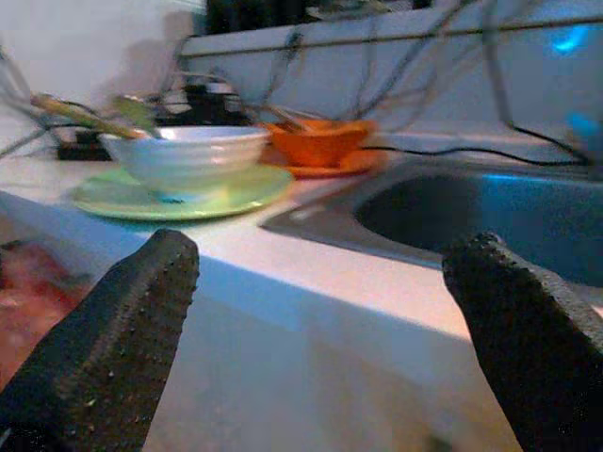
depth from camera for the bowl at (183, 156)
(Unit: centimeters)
32.2 cm

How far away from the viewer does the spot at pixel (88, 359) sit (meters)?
0.054 m

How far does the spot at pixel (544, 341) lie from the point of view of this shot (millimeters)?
67 mm

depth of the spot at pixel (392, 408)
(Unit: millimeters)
220 mm

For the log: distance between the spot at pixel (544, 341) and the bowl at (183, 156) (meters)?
0.302 m

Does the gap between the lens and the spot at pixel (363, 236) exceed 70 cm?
no

